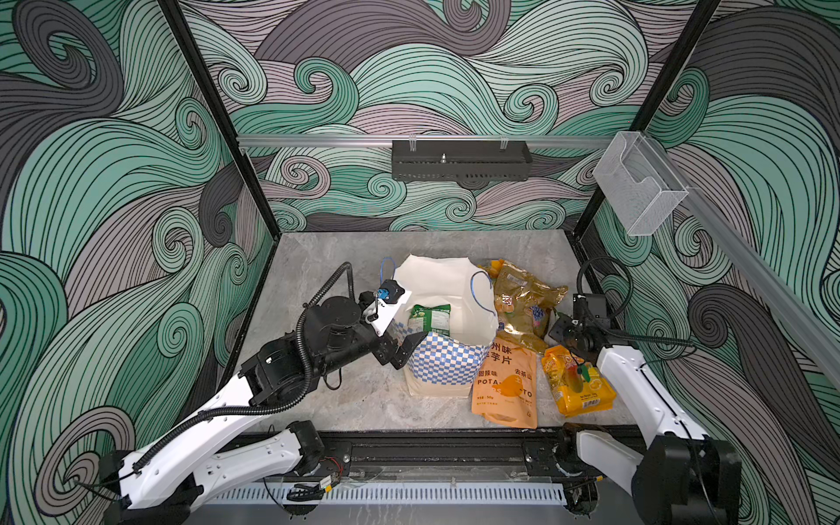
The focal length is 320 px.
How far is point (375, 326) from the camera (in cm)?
53.3
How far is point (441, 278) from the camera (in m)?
0.911
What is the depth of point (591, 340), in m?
0.607
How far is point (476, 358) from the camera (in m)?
0.687
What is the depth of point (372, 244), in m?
1.223
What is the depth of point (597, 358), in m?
0.587
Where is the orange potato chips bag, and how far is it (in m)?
(508, 367), 0.869 m
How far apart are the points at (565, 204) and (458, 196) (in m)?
0.409
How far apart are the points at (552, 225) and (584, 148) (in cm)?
33.7
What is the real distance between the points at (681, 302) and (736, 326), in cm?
14.2
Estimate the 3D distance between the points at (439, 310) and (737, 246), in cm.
69.6
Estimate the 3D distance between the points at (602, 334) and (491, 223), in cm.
71.3
